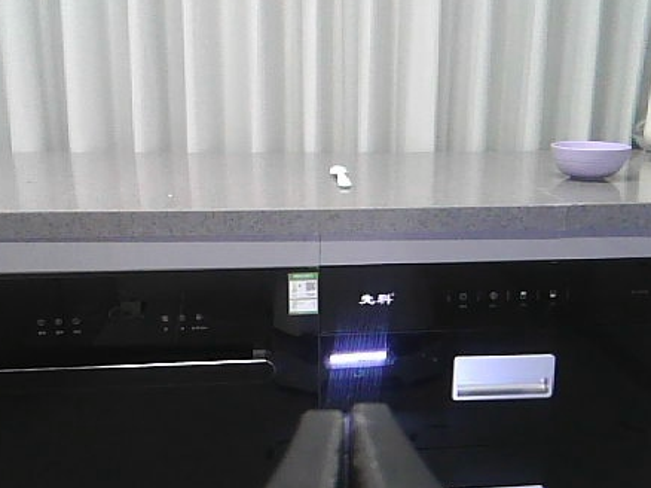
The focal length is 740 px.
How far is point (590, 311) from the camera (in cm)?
112.3
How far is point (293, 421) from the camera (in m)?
1.158
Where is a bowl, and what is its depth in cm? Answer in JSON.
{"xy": [581, 159], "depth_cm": 125.2}
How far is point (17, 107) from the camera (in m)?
1.615
